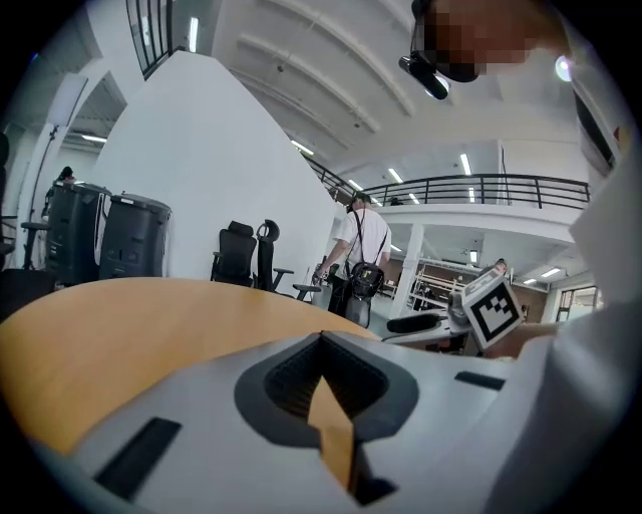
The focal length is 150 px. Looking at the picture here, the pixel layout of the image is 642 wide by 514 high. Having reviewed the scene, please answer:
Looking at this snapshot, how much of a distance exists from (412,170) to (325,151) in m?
4.421

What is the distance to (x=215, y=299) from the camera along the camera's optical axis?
17.09 inches

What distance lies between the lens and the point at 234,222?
1.823 metres

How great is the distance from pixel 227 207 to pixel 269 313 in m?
1.942

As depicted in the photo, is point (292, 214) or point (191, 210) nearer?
point (191, 210)

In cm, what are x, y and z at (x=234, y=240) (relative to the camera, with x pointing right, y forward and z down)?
(-112.1, 181.0, -21.1)

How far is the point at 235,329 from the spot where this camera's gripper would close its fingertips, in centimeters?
32.7

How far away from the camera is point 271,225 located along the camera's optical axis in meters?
1.167

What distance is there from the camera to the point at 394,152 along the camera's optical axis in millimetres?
5003

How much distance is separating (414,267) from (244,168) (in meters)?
4.081

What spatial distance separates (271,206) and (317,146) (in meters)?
6.594

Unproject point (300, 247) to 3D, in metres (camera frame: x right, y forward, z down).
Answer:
(-0.363, 2.721, -0.166)

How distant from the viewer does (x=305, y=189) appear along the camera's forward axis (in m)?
2.575

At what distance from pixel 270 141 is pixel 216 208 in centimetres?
135.6

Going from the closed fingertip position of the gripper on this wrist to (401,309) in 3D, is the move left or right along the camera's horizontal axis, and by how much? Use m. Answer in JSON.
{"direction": "right", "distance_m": 2.042}

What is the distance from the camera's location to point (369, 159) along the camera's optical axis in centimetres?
592.7

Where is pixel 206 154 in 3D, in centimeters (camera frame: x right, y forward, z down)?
(-151.2, 148.9, -135.9)

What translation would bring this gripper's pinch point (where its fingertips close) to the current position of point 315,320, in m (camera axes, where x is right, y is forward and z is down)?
(-0.026, 0.421, 0.183)

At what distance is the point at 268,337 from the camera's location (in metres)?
0.335

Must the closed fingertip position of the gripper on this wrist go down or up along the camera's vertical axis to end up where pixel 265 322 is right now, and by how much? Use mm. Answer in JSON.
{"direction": "down", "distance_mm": 140}

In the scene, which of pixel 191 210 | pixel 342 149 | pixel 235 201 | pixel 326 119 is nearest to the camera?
pixel 191 210

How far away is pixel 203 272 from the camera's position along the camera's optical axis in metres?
1.749

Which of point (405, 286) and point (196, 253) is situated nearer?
point (196, 253)

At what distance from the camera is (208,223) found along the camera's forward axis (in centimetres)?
170.1

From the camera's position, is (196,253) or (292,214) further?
(292,214)

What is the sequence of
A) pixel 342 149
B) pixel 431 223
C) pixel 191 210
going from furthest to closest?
pixel 342 149, pixel 431 223, pixel 191 210

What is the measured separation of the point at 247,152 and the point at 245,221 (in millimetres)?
1036
